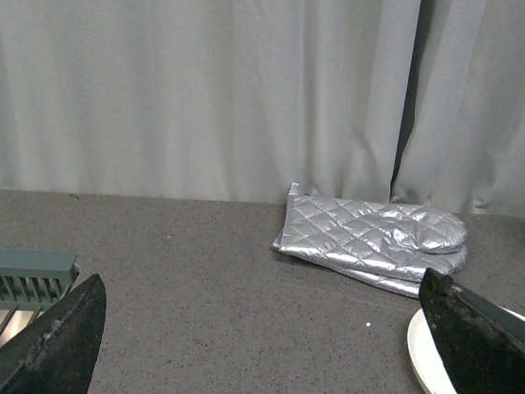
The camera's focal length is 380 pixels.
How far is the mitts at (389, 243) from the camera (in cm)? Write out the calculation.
Physical size ≈ 25.1 cm
Edge pixels: (284, 218), (464, 262)
Apparent size = sqrt((464 - 284)^2 + (262 - 218)^2) = 185 px
Distance from the camera = focal length * physical size / apparent size = 380 * 25.1 / 185 = 51.6 cm
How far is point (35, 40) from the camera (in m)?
0.540
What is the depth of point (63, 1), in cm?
51.2
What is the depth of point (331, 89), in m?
0.553
